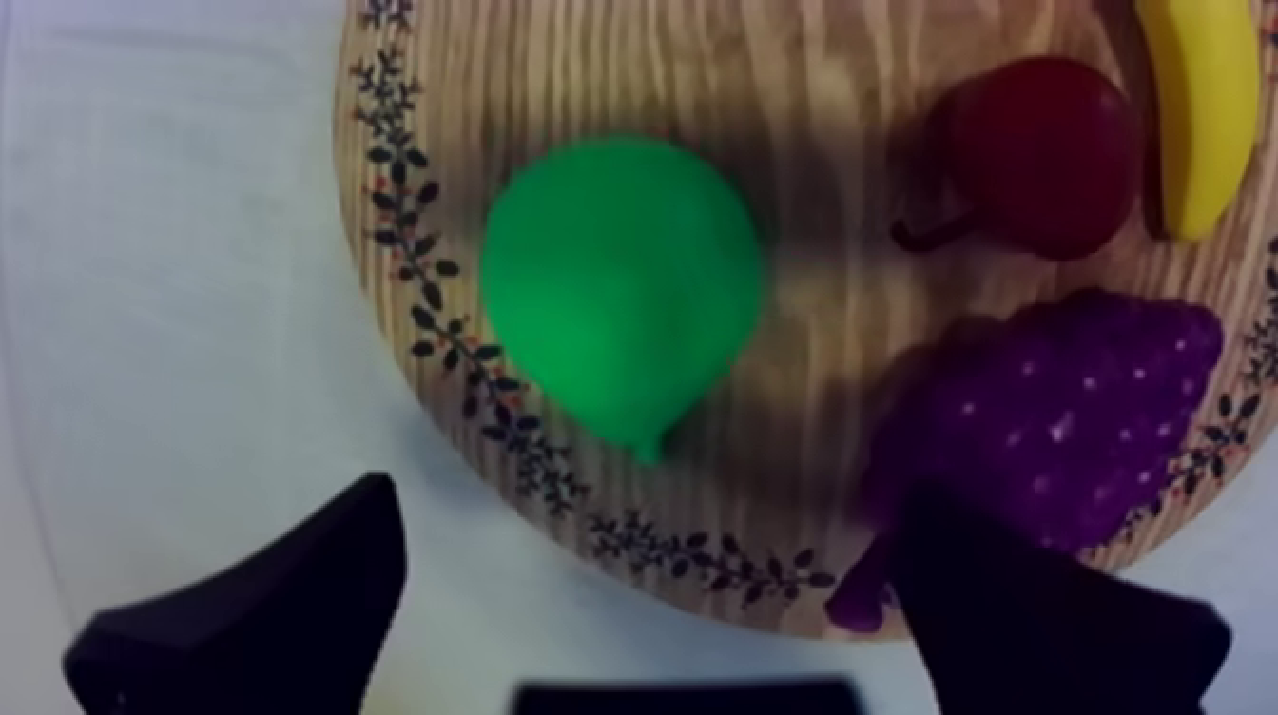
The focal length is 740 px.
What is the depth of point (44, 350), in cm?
29.7
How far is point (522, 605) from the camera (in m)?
0.277
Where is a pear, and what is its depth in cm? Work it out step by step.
Pixel: (619, 286)
Endpoints: (504, 186), (733, 362)
Span in the image = √((733 - 504)² + (362 - 186)²) = 289 px
Real span ≈ 7.0 cm
Distance from the camera = focal length · real span / span in the image = 740 · 7.0 / 289 = 17.9 cm
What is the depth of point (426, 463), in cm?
26.3
